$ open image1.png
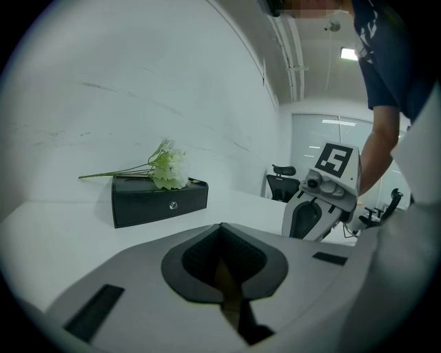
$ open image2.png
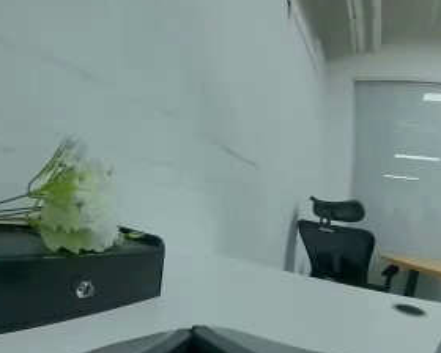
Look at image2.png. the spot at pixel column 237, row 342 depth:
8.2 centimetres.
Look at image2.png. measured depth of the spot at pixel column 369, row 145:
215.7 centimetres.
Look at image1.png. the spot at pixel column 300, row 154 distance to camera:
183.7 centimetres.
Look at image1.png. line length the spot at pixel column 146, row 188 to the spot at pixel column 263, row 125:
127.6 centimetres.
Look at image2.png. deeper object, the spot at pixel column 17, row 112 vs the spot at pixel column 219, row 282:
The spot at pixel column 219, row 282.
